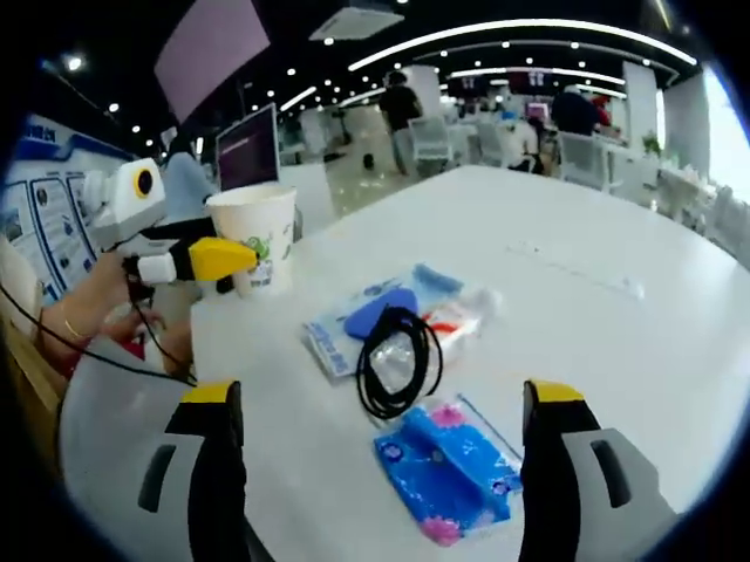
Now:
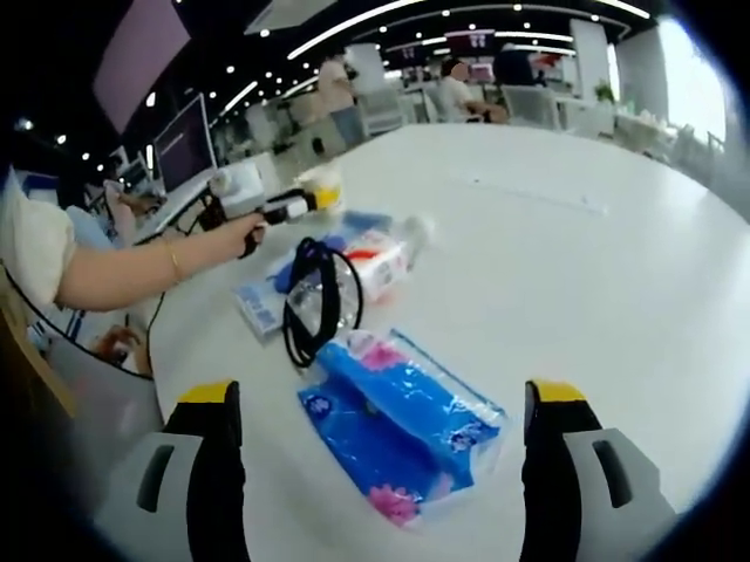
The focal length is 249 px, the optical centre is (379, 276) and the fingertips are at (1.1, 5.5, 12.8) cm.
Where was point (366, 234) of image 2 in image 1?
[447, 307]
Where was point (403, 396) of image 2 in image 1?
[464, 451]
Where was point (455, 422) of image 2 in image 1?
[498, 473]
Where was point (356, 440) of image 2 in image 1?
[421, 482]
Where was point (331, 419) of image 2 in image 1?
[401, 464]
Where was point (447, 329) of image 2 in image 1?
[502, 399]
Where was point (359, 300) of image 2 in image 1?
[439, 371]
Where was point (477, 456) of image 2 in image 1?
[512, 498]
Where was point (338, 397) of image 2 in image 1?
[409, 446]
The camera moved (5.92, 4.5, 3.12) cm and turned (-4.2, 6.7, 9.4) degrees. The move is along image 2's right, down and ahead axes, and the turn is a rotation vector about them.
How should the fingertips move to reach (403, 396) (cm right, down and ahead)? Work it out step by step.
In image 1: (464, 451)
Lens distortion: too large to triangulate
Depth by eye ≈ 15.4 cm
Right of the camera ≈ 1.7 cm
Down from the camera ≈ 8.1 cm
Offset = (right, down, depth) - fingertips = (1.7, 8.1, 15.4) - (1.1, 5.5, 12.8) = (0.6, 2.6, 2.6) cm
Would closing now pinch that exact spot? no
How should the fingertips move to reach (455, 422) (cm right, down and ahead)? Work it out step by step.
In image 1: (498, 473)
Lens distortion: too large to triangulate
Depth by eye ≈ 13.6 cm
Right of the camera ≈ 4.9 cm
Down from the camera ≈ 9.4 cm
Offset = (right, down, depth) - fingertips = (4.9, 9.4, 13.6) - (1.1, 5.5, 12.8) = (3.8, 3.9, 0.8) cm
Would closing now pinch that exact spot? no
